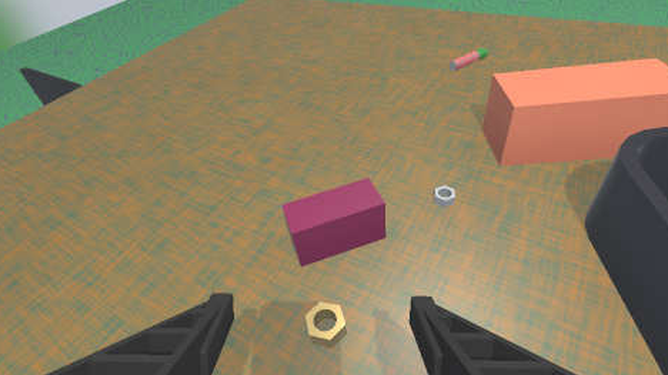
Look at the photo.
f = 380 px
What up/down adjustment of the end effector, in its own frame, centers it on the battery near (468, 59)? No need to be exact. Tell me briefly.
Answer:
Moving 102 mm up aligns it.
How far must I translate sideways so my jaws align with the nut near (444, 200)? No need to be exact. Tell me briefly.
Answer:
Just about 81 mm right.
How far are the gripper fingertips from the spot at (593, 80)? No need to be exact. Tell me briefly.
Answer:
I estimate 254 mm.
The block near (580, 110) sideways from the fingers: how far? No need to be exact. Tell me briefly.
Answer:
Approximately 167 mm right.
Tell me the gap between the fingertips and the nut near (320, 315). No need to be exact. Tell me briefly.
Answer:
I estimate 87 mm.
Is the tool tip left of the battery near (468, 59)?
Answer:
yes
